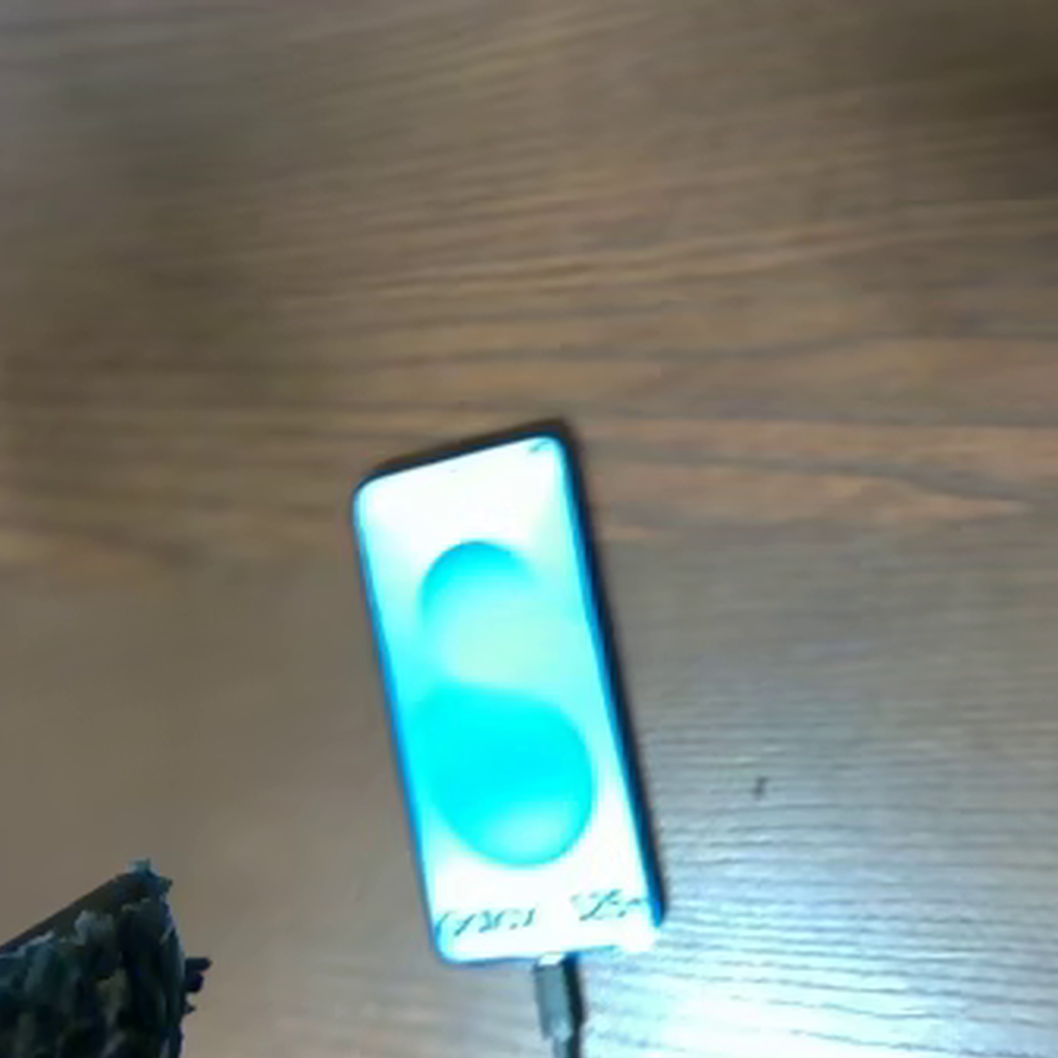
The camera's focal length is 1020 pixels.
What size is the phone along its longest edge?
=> Roughly 0.159 meters.
